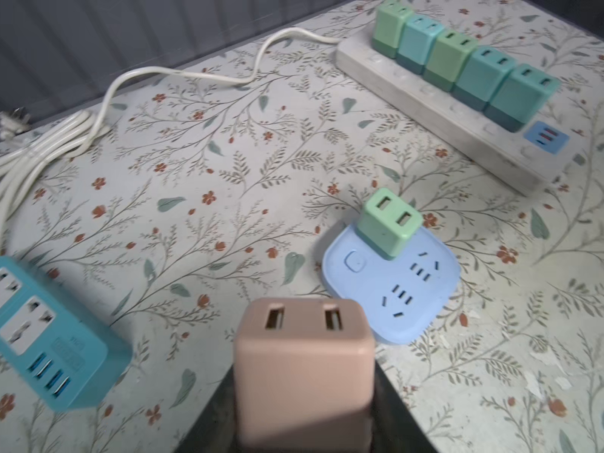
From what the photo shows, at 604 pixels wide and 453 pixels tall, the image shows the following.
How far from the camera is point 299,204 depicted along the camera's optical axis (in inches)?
11.16

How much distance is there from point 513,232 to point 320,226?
0.195m

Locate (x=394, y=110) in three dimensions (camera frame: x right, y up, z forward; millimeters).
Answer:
(123, 145, 339)

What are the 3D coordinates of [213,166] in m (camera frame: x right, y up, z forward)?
(-0.109, 0.068, 0.313)

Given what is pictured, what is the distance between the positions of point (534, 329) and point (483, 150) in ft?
0.559

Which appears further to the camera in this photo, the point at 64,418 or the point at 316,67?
the point at 316,67

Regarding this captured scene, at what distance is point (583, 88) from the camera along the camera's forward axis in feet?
1.103

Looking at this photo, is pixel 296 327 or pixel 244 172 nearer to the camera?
pixel 296 327

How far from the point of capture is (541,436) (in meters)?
0.187

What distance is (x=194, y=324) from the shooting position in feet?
0.769

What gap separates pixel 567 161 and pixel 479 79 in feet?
0.383

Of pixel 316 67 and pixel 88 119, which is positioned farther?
pixel 316 67

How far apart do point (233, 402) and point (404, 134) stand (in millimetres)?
327

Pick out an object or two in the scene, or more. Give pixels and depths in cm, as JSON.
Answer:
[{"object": "pink plug", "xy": [303, 373], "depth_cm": 6.9}]

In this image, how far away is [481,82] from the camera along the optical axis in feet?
0.878

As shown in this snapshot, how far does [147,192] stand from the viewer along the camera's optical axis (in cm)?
30.2

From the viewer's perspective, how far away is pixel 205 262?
0.852ft

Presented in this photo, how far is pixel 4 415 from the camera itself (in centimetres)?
21.1
